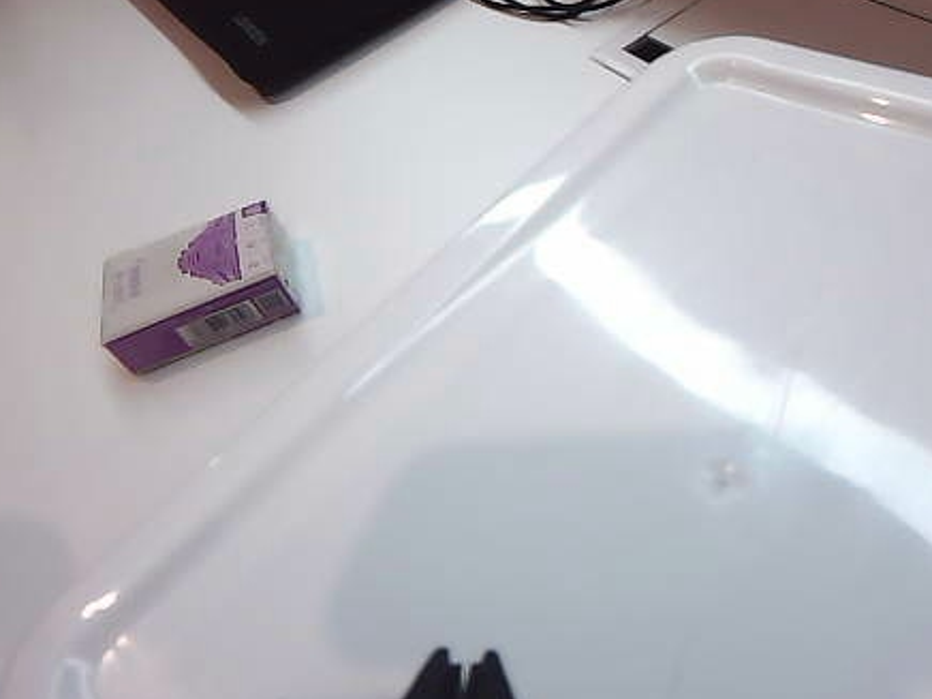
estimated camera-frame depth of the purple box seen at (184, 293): 40 cm
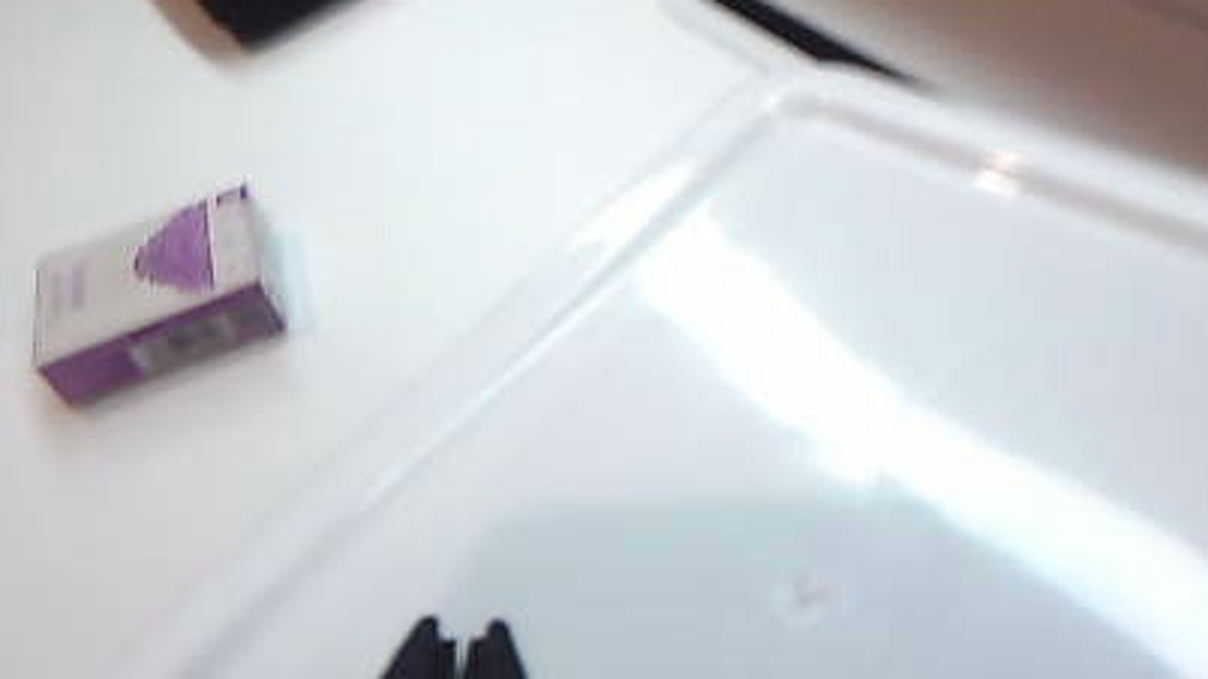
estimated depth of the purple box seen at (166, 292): 44 cm
